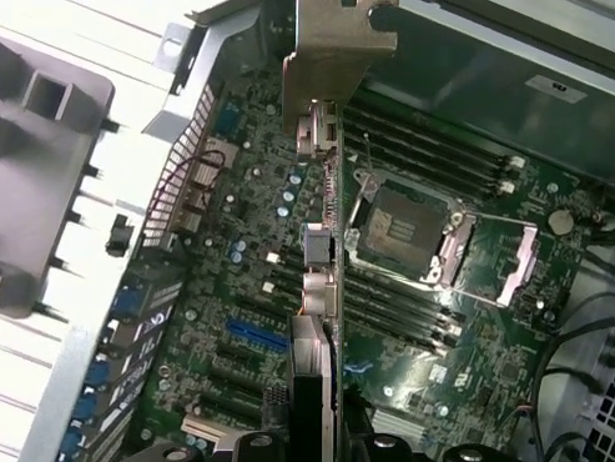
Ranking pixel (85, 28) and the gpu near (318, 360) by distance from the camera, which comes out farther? Pixel (85, 28)
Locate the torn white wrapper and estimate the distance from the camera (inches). Not in the image
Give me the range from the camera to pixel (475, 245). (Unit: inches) 15.2 inches
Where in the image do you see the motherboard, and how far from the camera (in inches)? (230, 235), 14.9 inches
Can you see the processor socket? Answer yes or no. Yes
